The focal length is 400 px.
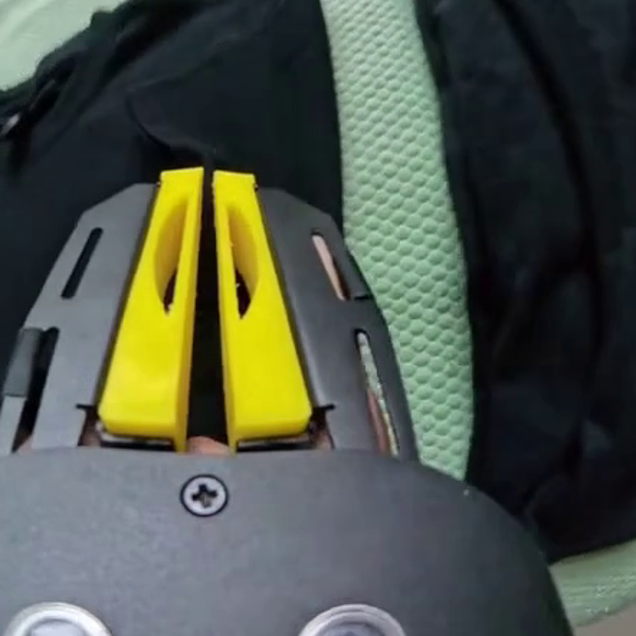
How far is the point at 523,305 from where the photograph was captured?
154 millimetres

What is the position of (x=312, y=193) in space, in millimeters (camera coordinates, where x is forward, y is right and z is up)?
(200, -2, 63)

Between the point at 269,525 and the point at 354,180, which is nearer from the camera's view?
the point at 269,525

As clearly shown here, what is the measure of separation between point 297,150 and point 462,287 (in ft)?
0.365

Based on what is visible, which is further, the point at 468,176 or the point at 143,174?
the point at 143,174

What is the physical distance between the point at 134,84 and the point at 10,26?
0.213 metres

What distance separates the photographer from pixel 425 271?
20.1 cm

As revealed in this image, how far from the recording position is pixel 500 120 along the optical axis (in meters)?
0.146

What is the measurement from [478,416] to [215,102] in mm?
223

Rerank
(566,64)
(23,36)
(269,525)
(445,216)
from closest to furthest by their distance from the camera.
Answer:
(269,525)
(566,64)
(445,216)
(23,36)

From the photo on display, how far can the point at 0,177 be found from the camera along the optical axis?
9.68 inches

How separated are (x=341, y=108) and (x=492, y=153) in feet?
0.309

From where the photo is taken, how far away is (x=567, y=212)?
144mm

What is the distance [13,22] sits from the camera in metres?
0.242

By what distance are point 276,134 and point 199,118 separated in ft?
0.179

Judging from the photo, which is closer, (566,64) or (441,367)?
(566,64)

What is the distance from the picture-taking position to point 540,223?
147mm

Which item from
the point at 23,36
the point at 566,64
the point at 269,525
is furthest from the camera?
the point at 23,36

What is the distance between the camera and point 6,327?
0.814 feet

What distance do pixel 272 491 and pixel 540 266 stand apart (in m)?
0.138

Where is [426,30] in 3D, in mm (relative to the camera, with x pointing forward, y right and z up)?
(176, 67, 145)

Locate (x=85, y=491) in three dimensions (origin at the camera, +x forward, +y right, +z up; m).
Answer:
(0.049, -0.030, -0.026)

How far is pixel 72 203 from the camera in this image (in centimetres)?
23.5
